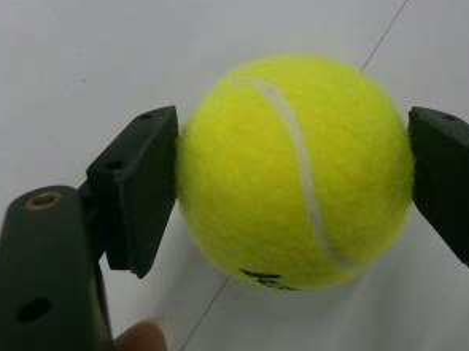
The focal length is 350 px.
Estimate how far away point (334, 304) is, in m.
0.126
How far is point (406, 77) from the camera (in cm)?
14.8
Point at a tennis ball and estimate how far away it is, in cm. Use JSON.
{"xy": [294, 158], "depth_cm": 6.3}
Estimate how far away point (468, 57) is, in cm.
15.2
